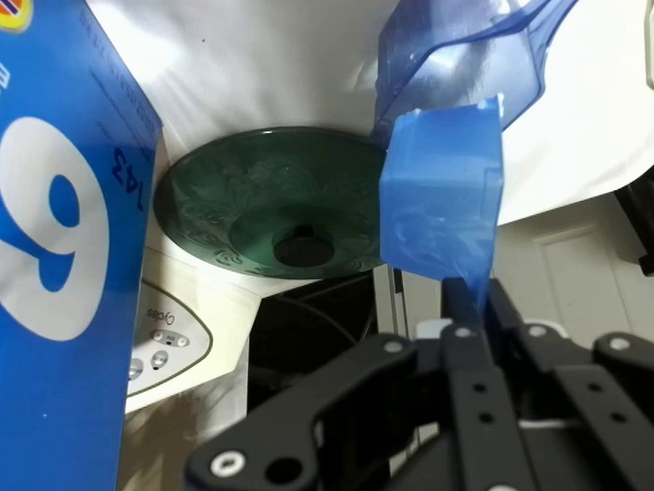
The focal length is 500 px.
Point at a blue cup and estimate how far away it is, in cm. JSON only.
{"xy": [475, 74], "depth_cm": 22.8}
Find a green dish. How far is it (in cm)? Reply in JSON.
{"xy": [265, 183], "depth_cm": 36.8}
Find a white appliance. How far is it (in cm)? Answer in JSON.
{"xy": [271, 74], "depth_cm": 30.2}
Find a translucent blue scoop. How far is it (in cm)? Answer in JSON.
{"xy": [442, 198], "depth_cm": 16.0}
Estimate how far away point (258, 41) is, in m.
0.279
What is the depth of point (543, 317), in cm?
145.4
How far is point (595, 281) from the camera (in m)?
1.429
